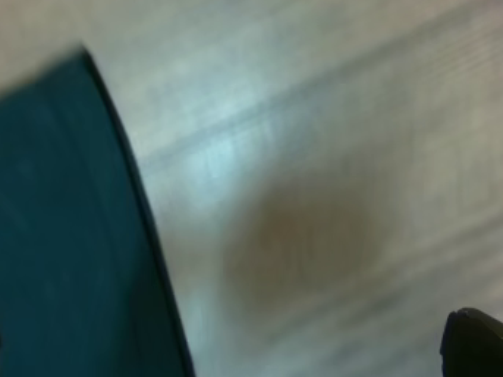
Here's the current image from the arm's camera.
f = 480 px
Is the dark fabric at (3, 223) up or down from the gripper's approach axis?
down
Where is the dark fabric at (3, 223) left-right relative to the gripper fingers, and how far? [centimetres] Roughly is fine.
left by 10
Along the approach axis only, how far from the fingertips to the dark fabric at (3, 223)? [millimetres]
110
